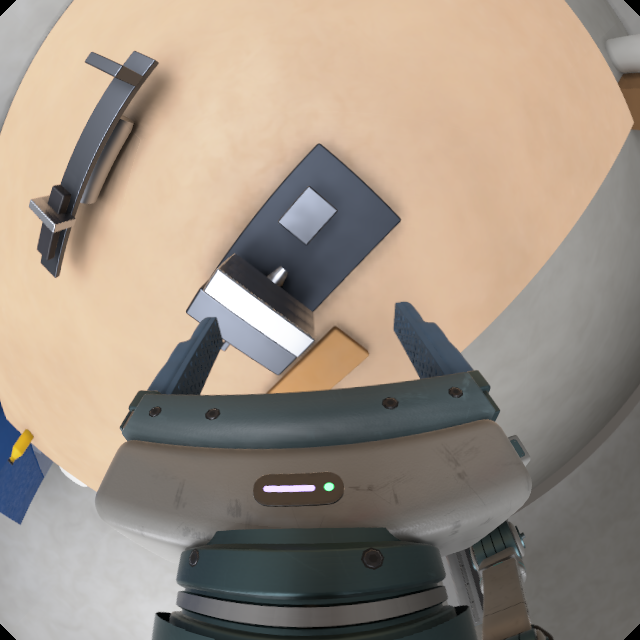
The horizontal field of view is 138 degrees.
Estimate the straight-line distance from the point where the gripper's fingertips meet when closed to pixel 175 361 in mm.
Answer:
81

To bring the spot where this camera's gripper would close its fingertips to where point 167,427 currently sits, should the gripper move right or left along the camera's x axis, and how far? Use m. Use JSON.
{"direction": "left", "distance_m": 0.035}

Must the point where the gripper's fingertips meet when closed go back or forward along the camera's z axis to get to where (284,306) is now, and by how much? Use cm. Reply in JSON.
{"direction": "forward", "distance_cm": 8.9}

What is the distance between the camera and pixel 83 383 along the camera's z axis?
0.410m

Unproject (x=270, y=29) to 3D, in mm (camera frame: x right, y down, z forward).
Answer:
(-60, -351, 178)

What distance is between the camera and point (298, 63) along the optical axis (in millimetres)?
207

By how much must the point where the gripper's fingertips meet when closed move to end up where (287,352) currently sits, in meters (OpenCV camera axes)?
(-0.024, 0.031, 0.101)

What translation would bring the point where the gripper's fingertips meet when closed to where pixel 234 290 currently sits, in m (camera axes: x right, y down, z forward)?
(-0.065, -0.028, 0.057)

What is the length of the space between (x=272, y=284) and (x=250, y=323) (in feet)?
0.182

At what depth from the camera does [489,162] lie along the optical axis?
26.4cm

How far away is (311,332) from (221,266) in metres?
0.104

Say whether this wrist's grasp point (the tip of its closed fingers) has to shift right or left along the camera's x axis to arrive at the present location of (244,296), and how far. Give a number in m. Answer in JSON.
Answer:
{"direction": "left", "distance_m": 0.057}

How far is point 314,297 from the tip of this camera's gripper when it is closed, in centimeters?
16.3

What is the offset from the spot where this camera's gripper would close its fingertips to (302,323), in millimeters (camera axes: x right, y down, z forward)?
(-8, 1, 90)

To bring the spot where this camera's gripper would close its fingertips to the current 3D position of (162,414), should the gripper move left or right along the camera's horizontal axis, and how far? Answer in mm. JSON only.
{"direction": "left", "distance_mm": 39}

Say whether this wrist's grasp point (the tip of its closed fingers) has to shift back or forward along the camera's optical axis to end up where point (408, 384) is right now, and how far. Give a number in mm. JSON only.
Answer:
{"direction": "back", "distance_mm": 88}

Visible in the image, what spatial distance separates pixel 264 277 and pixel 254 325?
59mm

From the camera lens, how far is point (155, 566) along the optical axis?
2040 mm

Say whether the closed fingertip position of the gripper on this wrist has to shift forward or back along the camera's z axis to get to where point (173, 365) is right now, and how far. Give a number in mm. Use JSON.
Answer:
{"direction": "back", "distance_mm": 52}

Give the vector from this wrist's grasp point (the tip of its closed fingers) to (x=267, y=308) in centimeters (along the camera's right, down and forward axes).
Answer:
(-3.8, -1.2, 6.7)
